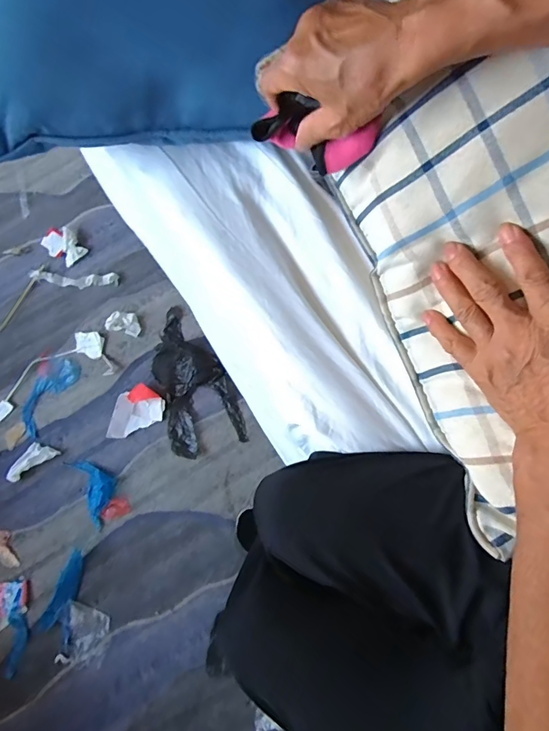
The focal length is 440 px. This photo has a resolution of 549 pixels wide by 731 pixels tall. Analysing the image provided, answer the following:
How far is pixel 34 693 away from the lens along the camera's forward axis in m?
0.822

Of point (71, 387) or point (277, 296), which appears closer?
point (277, 296)

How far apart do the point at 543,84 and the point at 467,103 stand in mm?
45

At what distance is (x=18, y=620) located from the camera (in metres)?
0.848

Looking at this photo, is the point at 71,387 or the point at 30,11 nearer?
the point at 30,11

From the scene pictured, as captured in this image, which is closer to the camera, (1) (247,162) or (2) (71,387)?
(1) (247,162)

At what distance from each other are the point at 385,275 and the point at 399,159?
0.097m

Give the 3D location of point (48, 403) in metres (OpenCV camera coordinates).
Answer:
(-0.485, 0.080, 0.945)

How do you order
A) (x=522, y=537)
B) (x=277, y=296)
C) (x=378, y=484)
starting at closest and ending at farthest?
(x=522, y=537) < (x=378, y=484) < (x=277, y=296)

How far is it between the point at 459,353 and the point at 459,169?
135 mm

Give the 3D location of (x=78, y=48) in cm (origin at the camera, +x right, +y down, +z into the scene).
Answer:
(-19.0, -30.7, 42.5)

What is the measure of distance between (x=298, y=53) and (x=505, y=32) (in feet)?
0.417

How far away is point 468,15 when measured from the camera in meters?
0.251

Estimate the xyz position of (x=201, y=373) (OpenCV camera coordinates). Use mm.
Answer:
(-155, 16, 944)

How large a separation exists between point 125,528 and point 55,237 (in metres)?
0.666

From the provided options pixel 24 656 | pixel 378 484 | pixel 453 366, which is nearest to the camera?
pixel 453 366

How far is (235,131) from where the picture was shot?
45.8 cm

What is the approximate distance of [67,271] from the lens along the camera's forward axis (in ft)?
3.281

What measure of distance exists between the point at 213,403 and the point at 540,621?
751 mm

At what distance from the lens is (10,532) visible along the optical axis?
2.904ft

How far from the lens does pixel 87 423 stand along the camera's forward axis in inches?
36.93

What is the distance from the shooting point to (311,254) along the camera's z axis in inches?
18.51

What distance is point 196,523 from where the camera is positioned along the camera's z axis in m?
0.894
